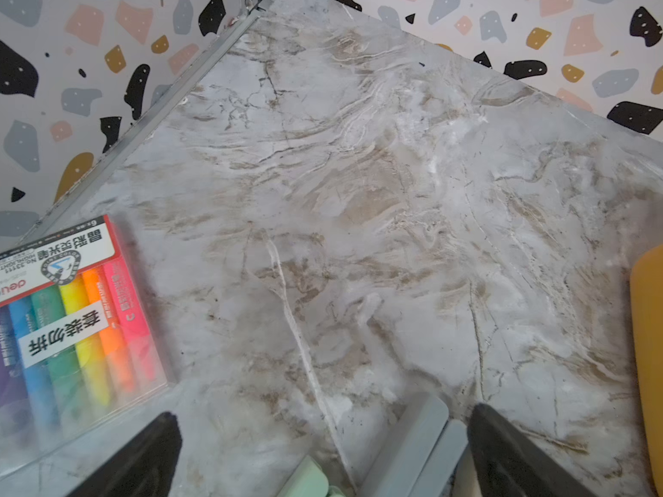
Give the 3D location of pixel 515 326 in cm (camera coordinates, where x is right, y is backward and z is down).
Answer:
(15.3, -24.5, 6.1)

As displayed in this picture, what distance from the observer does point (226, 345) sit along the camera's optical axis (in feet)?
0.676

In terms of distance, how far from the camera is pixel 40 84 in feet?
0.779

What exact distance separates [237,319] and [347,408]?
10.1 centimetres

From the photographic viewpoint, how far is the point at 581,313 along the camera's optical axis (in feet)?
0.849

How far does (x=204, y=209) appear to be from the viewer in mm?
249

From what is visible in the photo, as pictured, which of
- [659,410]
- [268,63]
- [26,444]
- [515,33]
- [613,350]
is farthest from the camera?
[515,33]

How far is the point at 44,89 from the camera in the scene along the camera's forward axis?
24.1 centimetres

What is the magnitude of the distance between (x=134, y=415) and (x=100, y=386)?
28 mm

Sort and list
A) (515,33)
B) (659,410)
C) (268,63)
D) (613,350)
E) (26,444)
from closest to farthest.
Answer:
(26,444)
(659,410)
(613,350)
(268,63)
(515,33)

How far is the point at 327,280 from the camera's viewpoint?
0.780 feet

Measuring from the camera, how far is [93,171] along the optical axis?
0.304m

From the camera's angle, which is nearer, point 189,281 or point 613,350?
point 189,281

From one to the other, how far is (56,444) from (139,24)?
0.358 m

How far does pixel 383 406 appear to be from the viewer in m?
0.205

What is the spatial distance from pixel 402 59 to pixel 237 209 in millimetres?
278

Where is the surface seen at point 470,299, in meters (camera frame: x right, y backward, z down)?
(0.118, -0.249, 0.042)

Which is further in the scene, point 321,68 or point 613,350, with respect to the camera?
point 321,68

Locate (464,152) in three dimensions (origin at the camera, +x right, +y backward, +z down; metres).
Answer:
(0.141, -0.321, -0.096)

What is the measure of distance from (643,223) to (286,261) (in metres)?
0.367

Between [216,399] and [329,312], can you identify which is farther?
[329,312]

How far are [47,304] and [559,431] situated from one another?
374 millimetres

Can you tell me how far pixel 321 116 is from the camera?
12.31 inches
